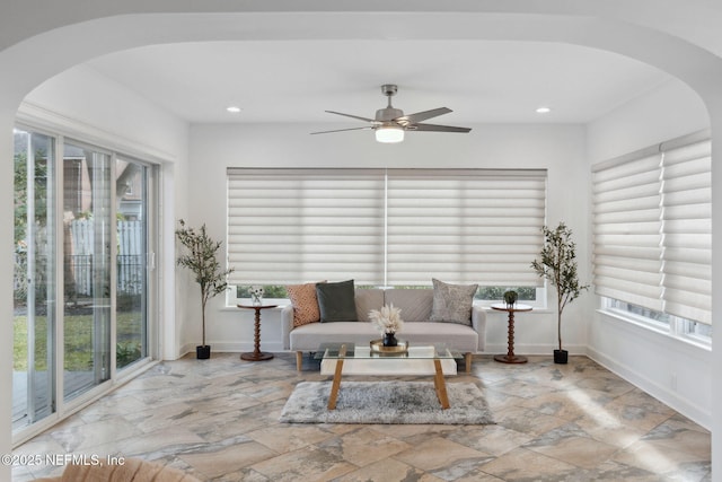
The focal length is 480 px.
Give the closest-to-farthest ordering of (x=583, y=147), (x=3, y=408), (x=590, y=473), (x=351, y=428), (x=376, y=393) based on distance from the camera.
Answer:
1. (x=3, y=408)
2. (x=590, y=473)
3. (x=351, y=428)
4. (x=376, y=393)
5. (x=583, y=147)

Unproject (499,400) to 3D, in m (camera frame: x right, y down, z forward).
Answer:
(1.17, 1.35, 4.09)

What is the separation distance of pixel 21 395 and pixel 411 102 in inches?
157

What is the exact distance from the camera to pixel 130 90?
14.4 feet

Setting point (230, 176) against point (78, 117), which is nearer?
point (78, 117)

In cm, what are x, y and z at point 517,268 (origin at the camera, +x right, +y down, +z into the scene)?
(186, 32, 575)

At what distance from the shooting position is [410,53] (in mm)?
3543

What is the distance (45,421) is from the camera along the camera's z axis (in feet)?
11.3

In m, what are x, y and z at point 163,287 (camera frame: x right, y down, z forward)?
(-2.17, 0.51, 5.30)

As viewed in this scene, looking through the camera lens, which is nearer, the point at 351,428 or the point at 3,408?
the point at 3,408

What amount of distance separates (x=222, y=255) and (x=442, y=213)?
2674 mm

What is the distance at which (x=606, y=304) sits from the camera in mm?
5305

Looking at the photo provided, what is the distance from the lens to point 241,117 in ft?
17.9

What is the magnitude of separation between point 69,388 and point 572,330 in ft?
16.9

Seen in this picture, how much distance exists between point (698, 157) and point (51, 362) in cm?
511

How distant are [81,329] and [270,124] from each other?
118 inches

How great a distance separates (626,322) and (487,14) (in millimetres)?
3836

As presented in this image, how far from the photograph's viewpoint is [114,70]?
3.88m

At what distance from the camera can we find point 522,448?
3.15 m

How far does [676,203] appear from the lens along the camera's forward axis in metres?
3.95

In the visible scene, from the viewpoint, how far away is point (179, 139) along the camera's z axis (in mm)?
5477

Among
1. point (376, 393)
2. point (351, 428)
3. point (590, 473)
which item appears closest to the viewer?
point (590, 473)
